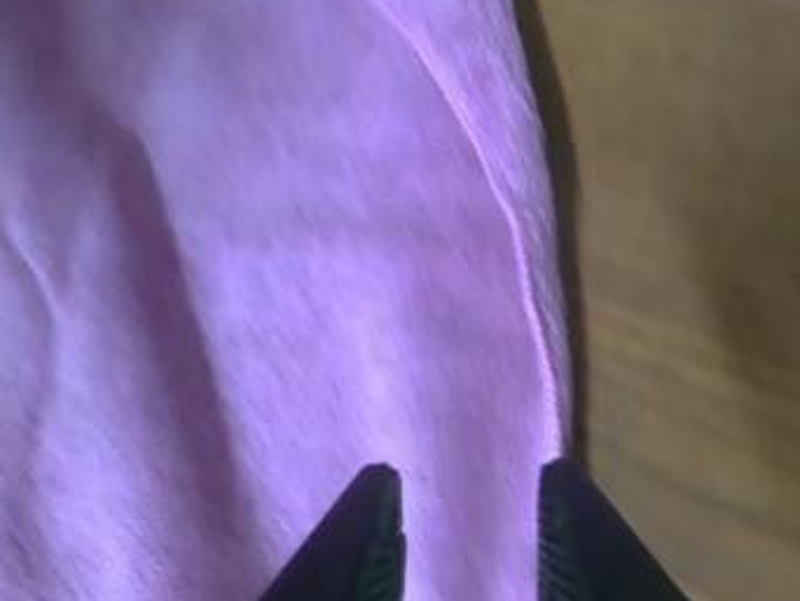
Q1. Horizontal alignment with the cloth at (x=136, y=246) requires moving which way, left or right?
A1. Left

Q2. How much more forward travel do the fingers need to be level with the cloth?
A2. 12.8 cm

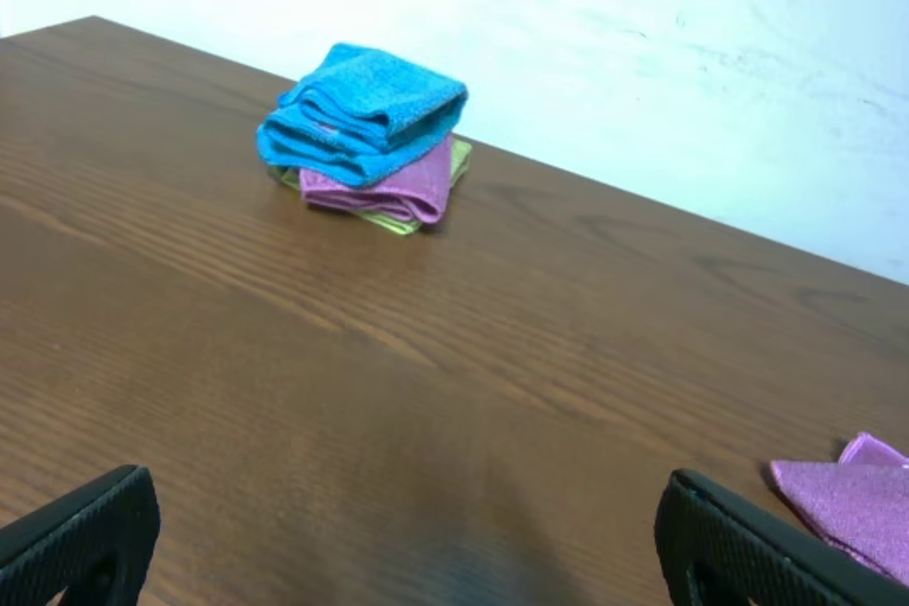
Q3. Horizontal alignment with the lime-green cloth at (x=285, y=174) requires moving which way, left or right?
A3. Left

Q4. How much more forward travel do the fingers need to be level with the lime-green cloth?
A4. 36.0 cm

